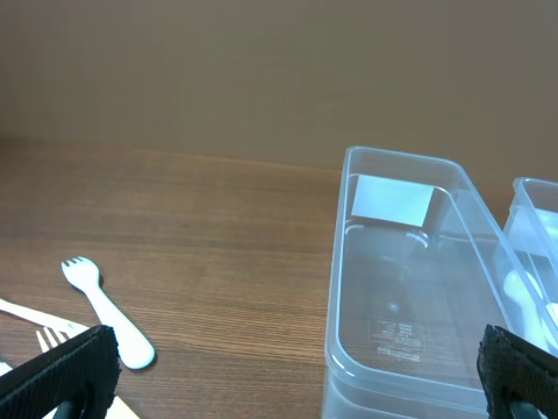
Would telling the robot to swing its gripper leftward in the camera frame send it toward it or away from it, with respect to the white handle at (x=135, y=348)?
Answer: Toward it.
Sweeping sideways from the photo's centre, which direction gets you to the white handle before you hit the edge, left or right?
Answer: Left.
